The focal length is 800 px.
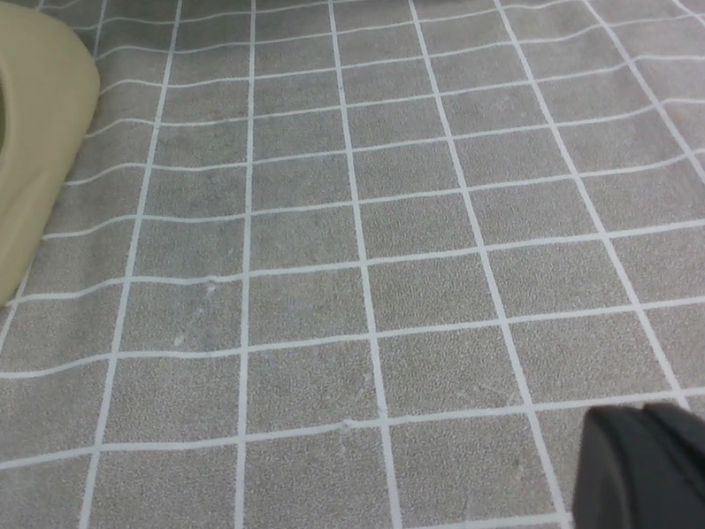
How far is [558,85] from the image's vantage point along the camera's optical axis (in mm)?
411

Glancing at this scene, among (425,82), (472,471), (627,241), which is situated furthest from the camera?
(425,82)

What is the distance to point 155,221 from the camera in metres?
0.359

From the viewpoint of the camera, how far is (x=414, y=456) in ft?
0.862

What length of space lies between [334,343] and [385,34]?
9.09 inches

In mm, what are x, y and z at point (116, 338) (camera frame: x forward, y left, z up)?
(311, 93, -29)

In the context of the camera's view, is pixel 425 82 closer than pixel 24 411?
No

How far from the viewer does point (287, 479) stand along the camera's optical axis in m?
0.260

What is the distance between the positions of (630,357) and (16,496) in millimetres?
215

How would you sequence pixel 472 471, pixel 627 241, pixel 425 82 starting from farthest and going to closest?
pixel 425 82, pixel 627 241, pixel 472 471

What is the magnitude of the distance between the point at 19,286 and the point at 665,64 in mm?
329

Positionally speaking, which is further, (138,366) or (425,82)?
(425,82)

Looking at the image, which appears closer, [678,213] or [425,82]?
[678,213]

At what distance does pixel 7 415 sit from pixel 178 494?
78 mm

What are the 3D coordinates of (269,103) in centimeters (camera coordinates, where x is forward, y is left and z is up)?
(42.3, 4.4, 8.5)

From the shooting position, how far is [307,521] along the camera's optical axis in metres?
0.249

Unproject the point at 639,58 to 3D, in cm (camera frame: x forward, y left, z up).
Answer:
(42.3, -14.7, 10.5)

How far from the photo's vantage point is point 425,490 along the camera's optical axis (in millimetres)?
253

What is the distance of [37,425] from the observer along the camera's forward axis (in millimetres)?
284

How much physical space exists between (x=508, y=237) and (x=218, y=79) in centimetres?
20.0

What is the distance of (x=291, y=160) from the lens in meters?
0.386

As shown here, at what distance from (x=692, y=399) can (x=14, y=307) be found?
0.856 feet

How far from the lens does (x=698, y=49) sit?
0.423m
